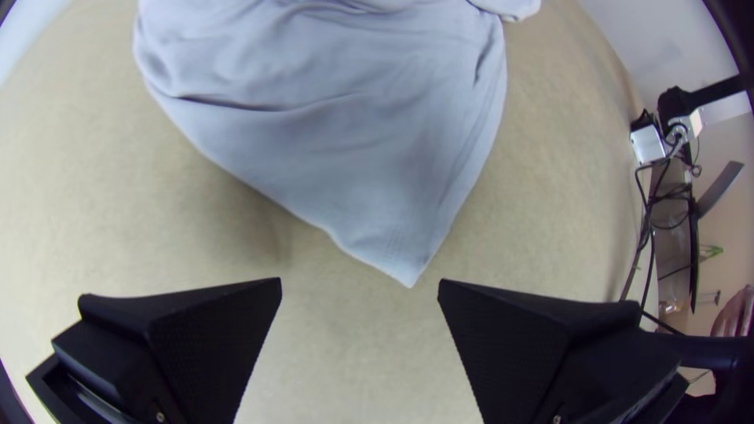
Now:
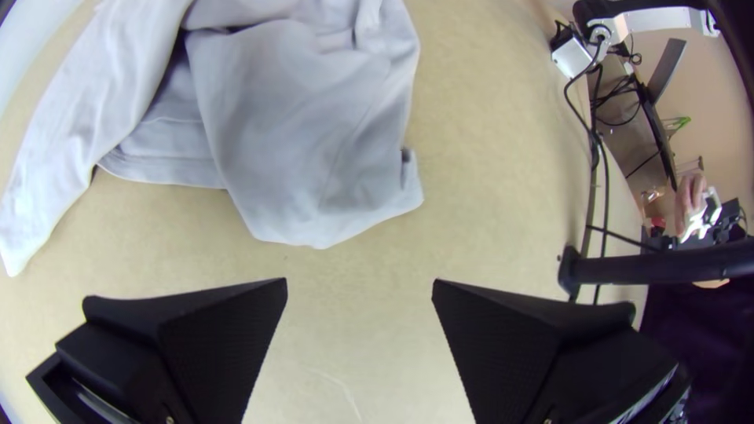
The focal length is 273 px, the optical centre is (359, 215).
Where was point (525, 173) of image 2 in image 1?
[590, 224]
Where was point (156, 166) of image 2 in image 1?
[264, 56]
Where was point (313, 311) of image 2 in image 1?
[372, 267]
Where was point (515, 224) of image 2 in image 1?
[571, 266]
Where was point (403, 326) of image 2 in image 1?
hidden
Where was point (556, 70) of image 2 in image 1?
[632, 150]
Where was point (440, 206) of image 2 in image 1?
[520, 216]
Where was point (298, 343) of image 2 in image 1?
[339, 297]
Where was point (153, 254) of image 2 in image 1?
[218, 135]
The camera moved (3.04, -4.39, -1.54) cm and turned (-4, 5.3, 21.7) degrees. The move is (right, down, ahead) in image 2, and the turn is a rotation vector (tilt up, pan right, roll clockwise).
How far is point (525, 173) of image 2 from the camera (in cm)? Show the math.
Same point in image 1: (590, 224)
Lens distortion: too large to triangulate
Depth ≈ 22.4 cm
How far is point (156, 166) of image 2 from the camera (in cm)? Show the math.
Same point in image 1: (264, 56)
Lens distortion: too large to triangulate
Depth ≈ 14.3 cm
